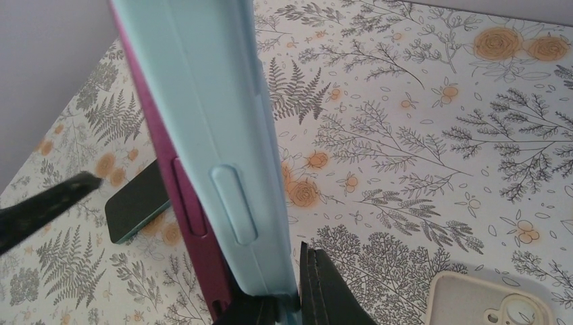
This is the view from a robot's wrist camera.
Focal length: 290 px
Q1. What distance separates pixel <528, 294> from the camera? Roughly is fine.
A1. around 21cm

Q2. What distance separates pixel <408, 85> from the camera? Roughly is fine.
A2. around 30cm

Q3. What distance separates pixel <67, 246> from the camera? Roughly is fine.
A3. around 41cm

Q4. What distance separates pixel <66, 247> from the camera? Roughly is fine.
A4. around 41cm

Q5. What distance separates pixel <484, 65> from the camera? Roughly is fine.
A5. around 28cm

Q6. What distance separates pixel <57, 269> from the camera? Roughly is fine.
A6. around 41cm

